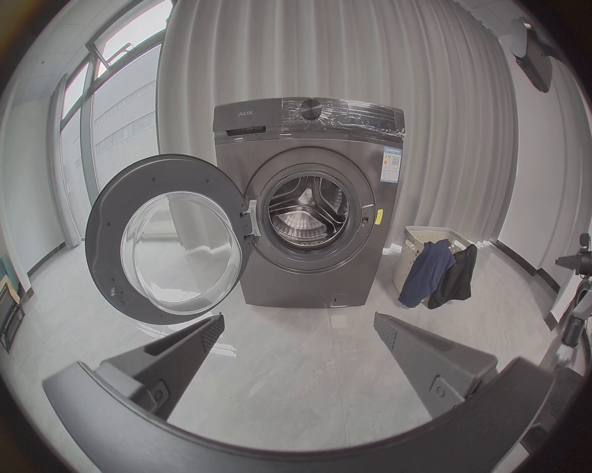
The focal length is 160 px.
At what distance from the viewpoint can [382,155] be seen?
0.415 metres

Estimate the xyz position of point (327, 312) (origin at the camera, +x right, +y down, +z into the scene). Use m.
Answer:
(0.153, 0.362, 0.717)

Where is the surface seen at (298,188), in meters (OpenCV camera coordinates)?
(0.010, -0.223, 0.735)

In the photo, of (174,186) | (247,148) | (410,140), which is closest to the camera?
(174,186)

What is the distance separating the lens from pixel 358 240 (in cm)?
55.7

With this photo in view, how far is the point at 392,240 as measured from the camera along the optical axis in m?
1.150

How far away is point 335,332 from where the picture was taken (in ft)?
2.029

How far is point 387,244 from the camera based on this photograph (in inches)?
46.00

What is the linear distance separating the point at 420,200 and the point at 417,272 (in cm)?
68.7

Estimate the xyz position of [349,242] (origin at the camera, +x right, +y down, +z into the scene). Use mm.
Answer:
(192, 23, 564)

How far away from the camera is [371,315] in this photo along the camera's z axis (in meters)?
0.683

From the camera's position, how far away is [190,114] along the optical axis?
2.405 feet

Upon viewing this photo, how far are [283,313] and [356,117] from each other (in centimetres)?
80.8

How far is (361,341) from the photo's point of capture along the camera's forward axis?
1.864 feet

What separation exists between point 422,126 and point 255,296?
1.471 metres

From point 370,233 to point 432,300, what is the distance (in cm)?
56.0

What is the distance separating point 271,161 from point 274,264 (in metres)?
0.371

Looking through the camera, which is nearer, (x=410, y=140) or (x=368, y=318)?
(x=368, y=318)

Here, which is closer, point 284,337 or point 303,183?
point 284,337

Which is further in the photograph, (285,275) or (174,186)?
(285,275)

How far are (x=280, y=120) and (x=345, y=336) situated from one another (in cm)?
80.8

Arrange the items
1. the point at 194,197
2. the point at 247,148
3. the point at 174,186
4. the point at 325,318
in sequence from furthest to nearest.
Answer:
the point at 325,318 → the point at 247,148 → the point at 194,197 → the point at 174,186

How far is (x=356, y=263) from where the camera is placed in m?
0.596
